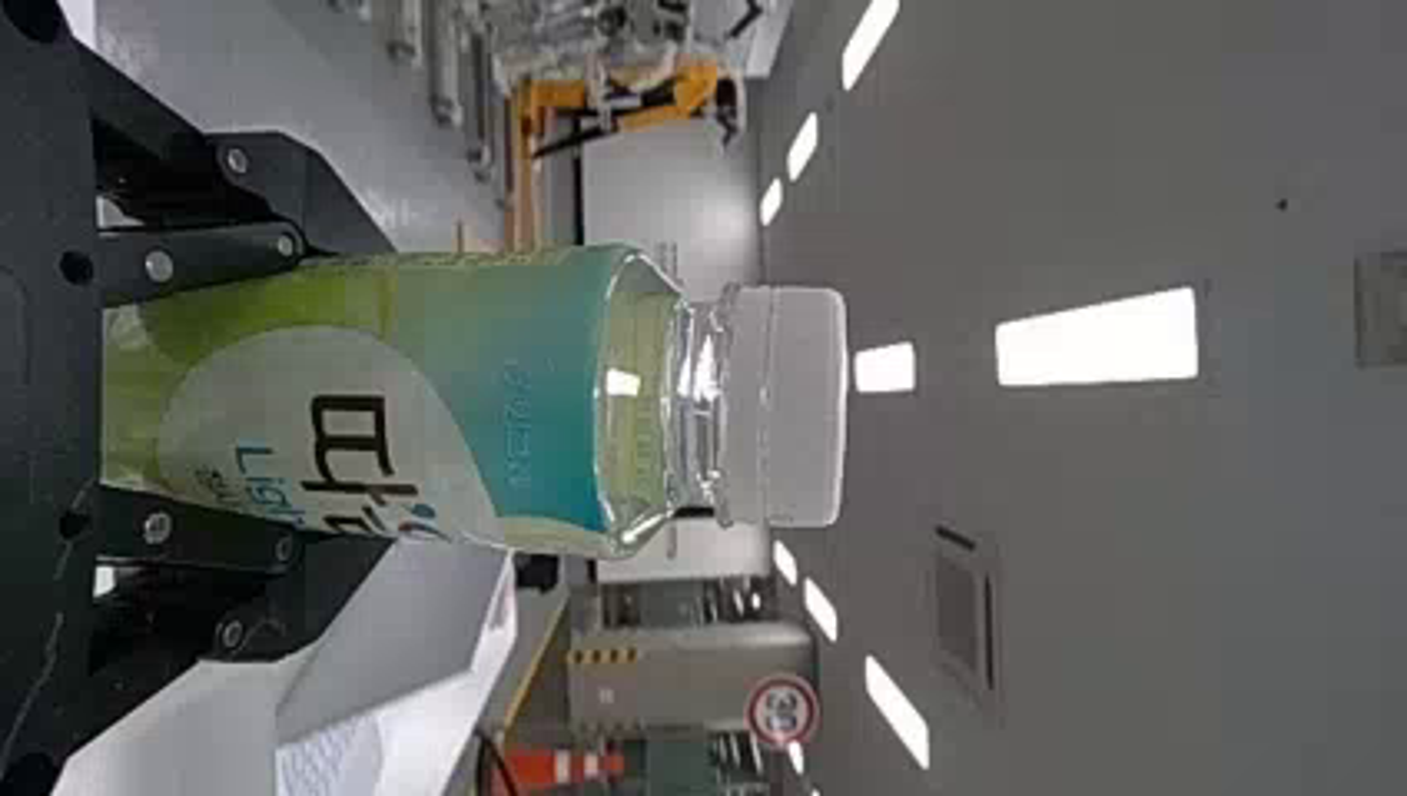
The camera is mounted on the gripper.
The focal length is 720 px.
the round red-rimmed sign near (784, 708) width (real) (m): 0.44
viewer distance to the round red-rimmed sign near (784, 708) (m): 4.48
